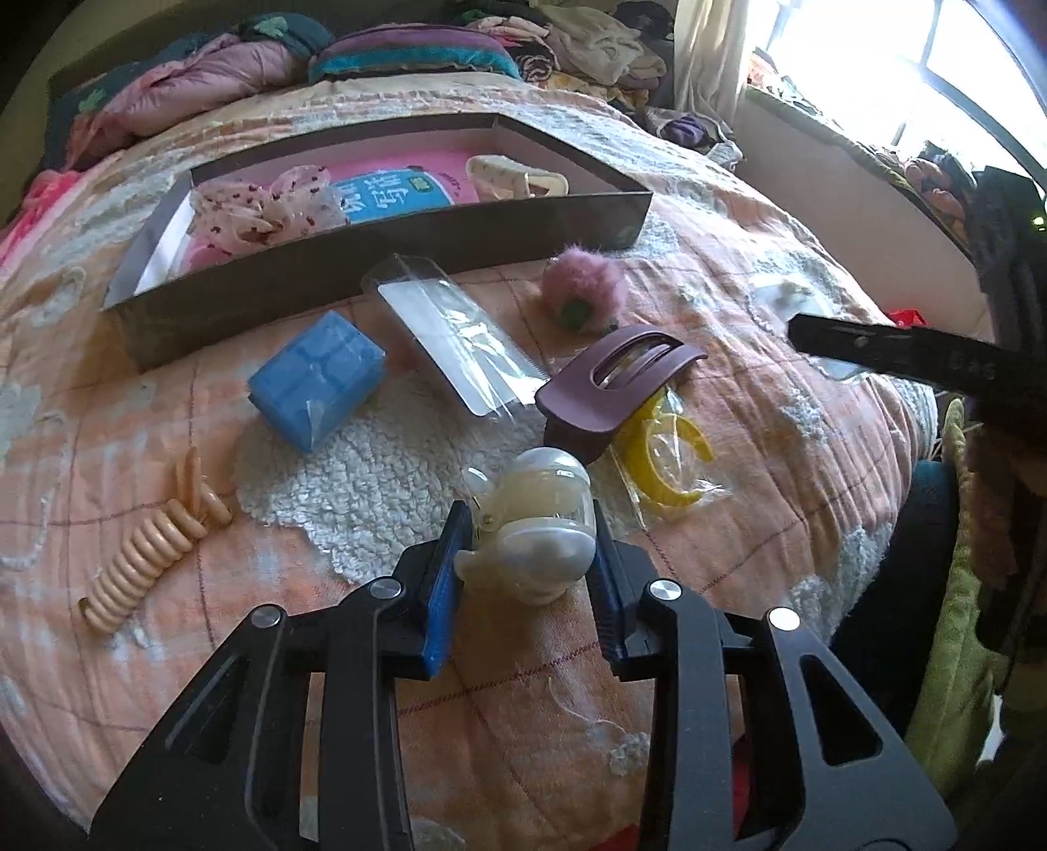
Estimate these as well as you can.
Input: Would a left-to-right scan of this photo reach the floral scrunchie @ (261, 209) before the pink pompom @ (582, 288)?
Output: yes
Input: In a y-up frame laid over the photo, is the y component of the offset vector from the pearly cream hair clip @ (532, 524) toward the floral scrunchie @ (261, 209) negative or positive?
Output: positive
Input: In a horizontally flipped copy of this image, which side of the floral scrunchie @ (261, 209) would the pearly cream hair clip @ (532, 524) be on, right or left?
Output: left
